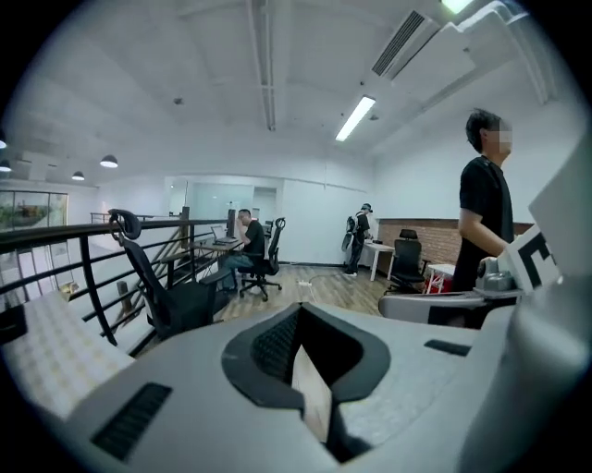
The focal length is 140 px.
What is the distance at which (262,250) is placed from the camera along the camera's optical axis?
74.39 inches

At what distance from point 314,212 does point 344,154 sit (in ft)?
5.914

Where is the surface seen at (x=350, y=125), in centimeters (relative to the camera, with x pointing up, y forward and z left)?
(191.4, 199.1, -92.2)

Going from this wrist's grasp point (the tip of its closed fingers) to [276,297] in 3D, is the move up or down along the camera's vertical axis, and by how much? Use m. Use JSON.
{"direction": "down", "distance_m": 0.878}

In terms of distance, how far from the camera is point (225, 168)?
3.100 m

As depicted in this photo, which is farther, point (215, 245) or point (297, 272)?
point (297, 272)

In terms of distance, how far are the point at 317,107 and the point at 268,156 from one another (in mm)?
1594

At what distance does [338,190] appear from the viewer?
3.499 m

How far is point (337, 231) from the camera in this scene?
3.617 meters

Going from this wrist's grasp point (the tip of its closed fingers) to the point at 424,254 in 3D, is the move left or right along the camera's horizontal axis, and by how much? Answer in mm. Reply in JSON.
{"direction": "right", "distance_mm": 2355}

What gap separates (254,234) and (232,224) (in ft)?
5.942

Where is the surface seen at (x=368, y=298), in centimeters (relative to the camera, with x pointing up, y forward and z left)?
(-106.0, 204.0, -117.3)

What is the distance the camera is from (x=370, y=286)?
252.1 cm

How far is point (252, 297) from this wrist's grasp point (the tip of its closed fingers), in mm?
2032

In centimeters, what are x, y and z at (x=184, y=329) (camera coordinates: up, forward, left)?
(-59.8, 63.7, 70.7)

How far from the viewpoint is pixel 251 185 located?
182.19 inches

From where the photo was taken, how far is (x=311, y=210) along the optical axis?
137.86 inches

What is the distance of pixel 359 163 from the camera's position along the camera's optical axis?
3.431 meters

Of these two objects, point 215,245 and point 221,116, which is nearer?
point 215,245

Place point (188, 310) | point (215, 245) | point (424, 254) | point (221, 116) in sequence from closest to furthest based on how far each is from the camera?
point (188, 310) < point (215, 245) < point (424, 254) < point (221, 116)

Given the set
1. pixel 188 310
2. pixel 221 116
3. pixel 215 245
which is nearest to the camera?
pixel 188 310

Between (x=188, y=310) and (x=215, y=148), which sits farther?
(x=215, y=148)

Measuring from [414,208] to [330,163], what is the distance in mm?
2248

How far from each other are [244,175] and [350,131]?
8.307 ft

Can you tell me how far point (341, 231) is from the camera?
11.898ft

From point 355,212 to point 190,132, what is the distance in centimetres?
511.8

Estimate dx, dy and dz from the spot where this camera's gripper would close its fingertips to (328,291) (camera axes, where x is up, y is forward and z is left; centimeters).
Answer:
(-92.5, 216.2, -53.5)
